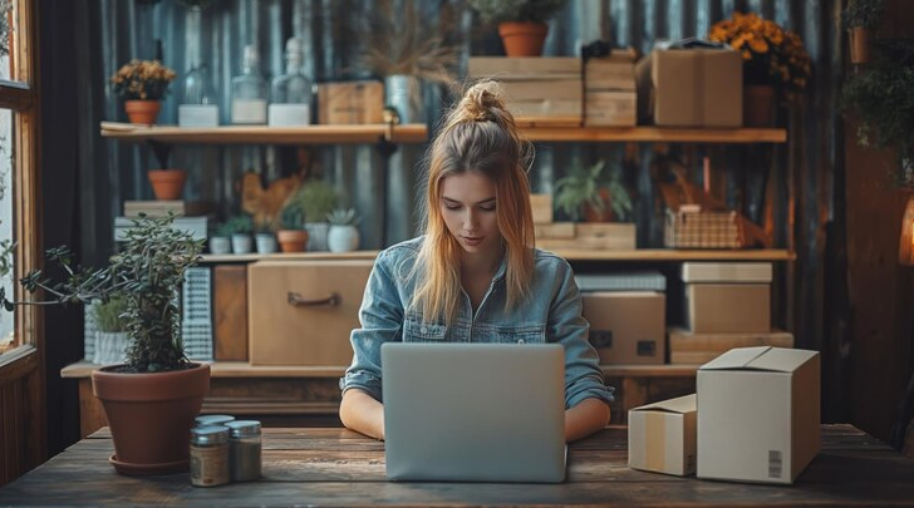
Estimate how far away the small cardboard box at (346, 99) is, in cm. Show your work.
Opposite edges: (317, 101), (384, 101)
True size ≈ 22.2 cm
Size in pixels = 384 - 317 = 67 px
Focal length ≈ 1140 px
Distance = focal length · true size / size in pixels = 1140 · 22.2 / 67 = 377.7 cm
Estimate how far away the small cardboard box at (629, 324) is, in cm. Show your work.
Opposite edges: (584, 317), (666, 317)
True size ≈ 25.6 cm
Size in pixels = 666 - 584 = 82 px
Distance = focal length · true size / size in pixels = 1140 · 25.6 / 82 = 355.9 cm
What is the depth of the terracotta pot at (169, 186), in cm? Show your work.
Opposite edges: (147, 176), (187, 176)
True size ≈ 13.1 cm
Size in pixels = 187 - 147 = 40 px
Distance = focal length · true size / size in pixels = 1140 · 13.1 / 40 = 373.4 cm
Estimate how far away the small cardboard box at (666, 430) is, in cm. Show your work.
Opposite edges: (679, 396), (678, 476)
True size ≈ 13.3 cm
Size in pixels = √((679 - 678)² + (476 - 396)²) = 80 px
Distance = focal length · true size / size in pixels = 1140 · 13.3 / 80 = 189.5 cm
